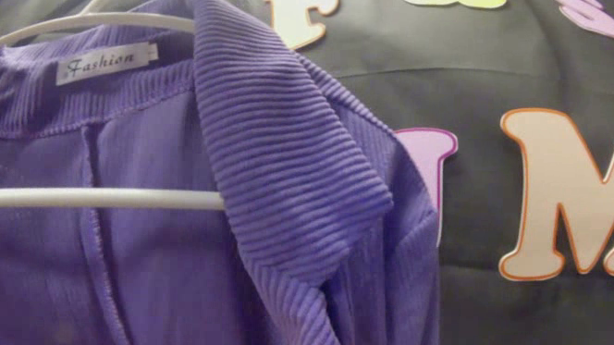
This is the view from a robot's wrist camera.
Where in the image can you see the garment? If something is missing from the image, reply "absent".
(141, 252)
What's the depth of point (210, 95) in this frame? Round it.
4 inches
